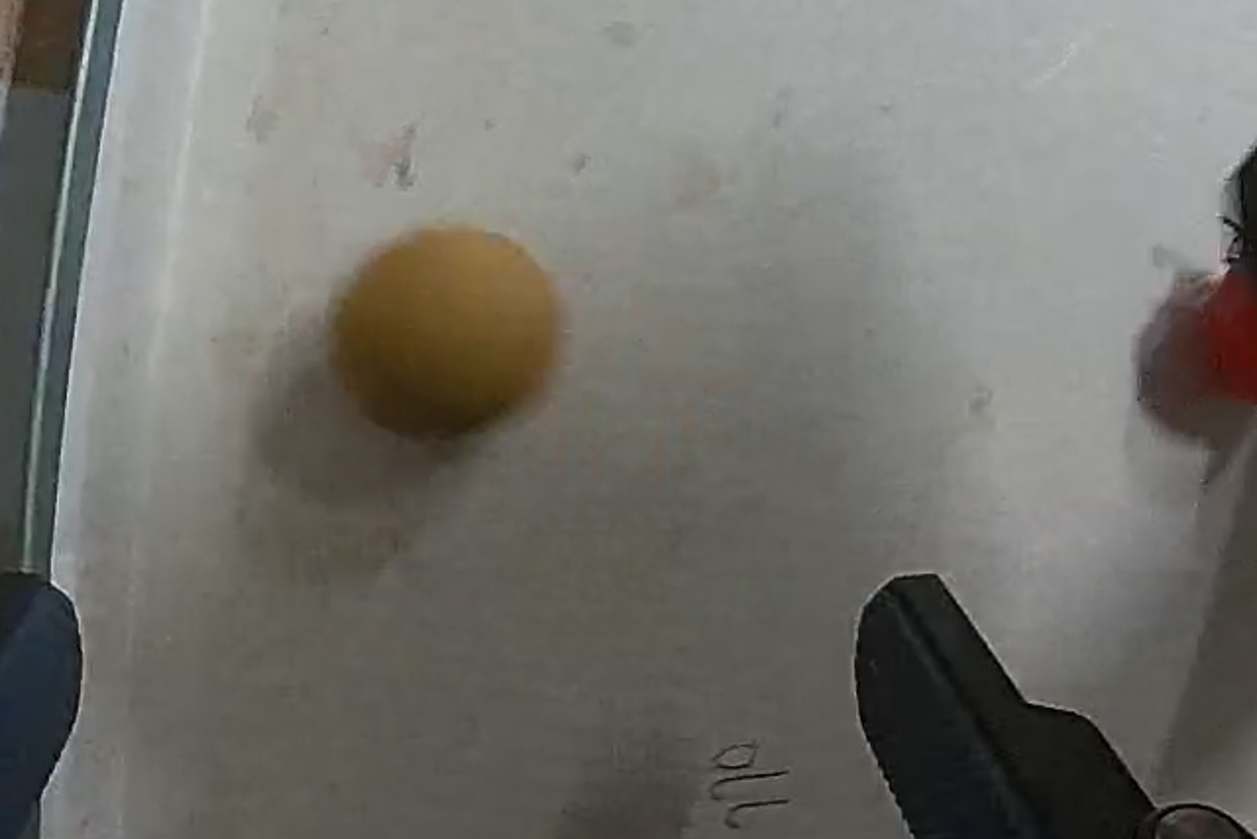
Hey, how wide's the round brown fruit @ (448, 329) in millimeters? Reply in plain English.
Probably around 27 millimetres.
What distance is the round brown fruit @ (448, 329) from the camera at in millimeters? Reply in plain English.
The depth is 137 millimetres.
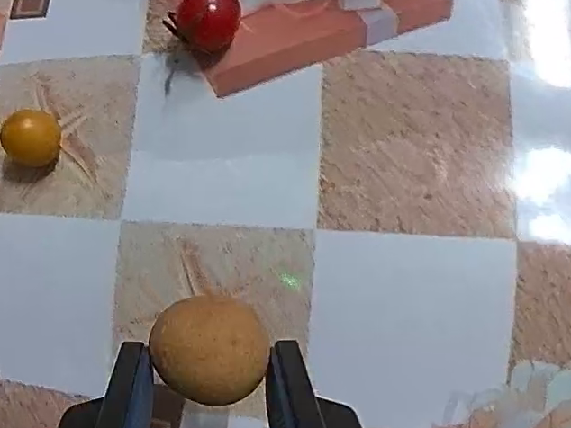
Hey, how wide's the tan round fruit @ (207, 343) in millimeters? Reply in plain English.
Probably around 25 millimetres.
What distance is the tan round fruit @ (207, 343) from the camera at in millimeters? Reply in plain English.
The depth is 111 millimetres.
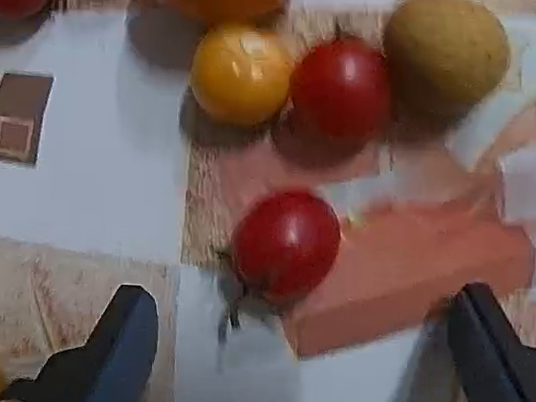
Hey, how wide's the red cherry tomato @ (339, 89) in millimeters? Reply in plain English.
Probably around 20 millimetres.
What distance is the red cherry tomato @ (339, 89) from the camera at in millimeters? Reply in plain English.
The depth is 117 millimetres.
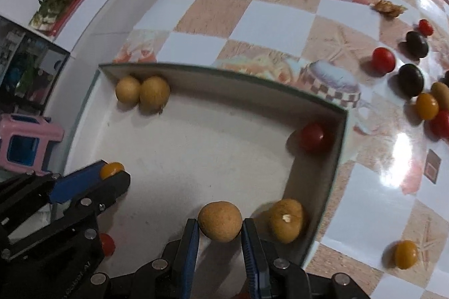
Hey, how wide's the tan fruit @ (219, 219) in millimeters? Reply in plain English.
Probably around 26 millimetres.
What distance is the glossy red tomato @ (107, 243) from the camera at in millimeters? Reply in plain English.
The depth is 150 millimetres.
